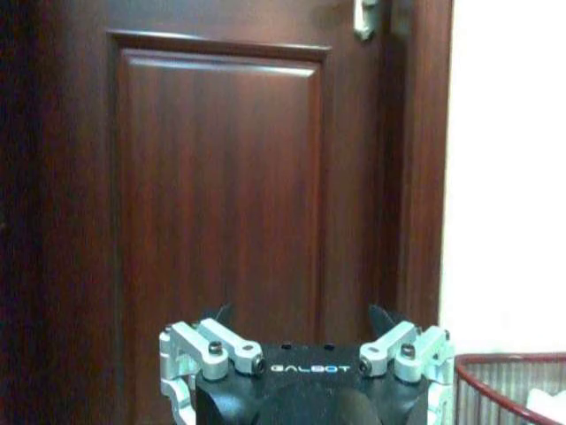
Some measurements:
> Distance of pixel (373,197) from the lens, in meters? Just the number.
0.617
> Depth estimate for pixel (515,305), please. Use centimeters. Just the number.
56.0
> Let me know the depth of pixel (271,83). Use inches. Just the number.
23.0
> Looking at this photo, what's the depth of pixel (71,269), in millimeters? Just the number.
561
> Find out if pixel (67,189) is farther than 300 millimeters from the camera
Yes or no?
yes
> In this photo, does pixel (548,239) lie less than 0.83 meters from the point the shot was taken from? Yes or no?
yes
